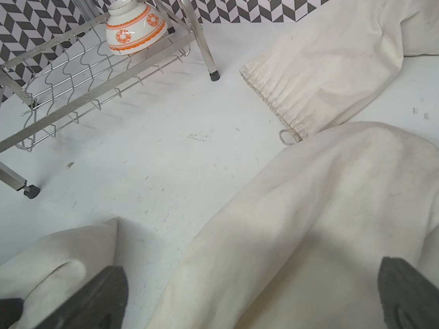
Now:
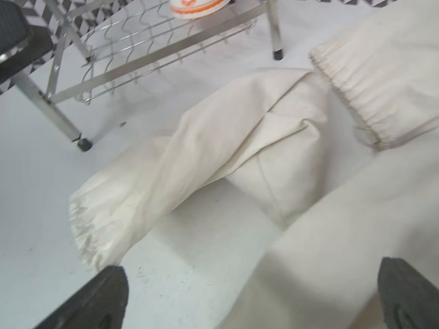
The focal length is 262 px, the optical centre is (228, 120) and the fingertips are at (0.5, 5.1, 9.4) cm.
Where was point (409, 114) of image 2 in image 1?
[323, 112]
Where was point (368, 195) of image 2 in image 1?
[263, 185]
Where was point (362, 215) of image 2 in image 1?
[257, 204]
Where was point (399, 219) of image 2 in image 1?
[283, 202]
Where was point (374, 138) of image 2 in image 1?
[297, 138]
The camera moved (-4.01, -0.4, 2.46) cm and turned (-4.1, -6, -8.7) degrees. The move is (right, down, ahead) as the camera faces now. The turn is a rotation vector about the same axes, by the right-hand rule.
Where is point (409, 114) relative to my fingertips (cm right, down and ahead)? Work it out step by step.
Match in image 1: (323, 112)
Lens distortion: small
With the camera's turn undone = (323, 112) rotated by (4.1, 6, 8.7) degrees = (357, 110)
Disparity in x = 357 - 409 = -52 px
Pixels from centre = 357 - 228 = 129 px
Depth = (focal length × move right - pixels from centre × move ahead) / disparity = (262 × (-4.01) - 129 × 2.46) / (-52) = (-1050.62 - 317.34) / (-52) = -1367.96 / (-52) = 26.3 cm
Right of the camera = (x - centre x) × depth / focal length = (409 - 228) × 26.3 / 262 = 18.2 cm
Down from the camera = (y - centre y) × depth / focal length = (114 - 120) × 26.3 / 262 = -0.6 cm
From the fingertips = (right, down, depth) - fingertips = (18.2, -0.6, 26.3) - (0.5, 5.1, 9.4) = (17.7, -5.7, 16.9) cm
Would closing now pinch that exact spot? no
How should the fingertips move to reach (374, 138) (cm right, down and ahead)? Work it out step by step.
Match in image 1: (297, 138)
Lens distortion: small
With the camera's turn undone = (297, 138) rotated by (4.1, 6, 8.7) degrees = (325, 132)
Disparity in x = 325 - 374 = -49 px
Pixels from centre = 325 - 228 = 97 px
Depth = (focal length × move right - pixels from centre × move ahead) / disparity = (262 × (-4.01) - 97 × 2.46) / (-49) = (-1050.62 - 238.62) / (-49) = -1289.24 / (-49) = 26.3 cm
Right of the camera = (x - centre x) × depth / focal length = (374 - 228) × 26.3 / 262 = 14.7 cm
Down from the camera = (y - centre y) × depth / focal length = (138 - 120) × 26.3 / 262 = 1.8 cm
From the fingertips = (right, down, depth) - fingertips = (14.7, 1.8, 26.3) - (0.5, 5.1, 9.4) = (14.2, -3.3, 16.9) cm
Would closing now pinch that exact spot? no
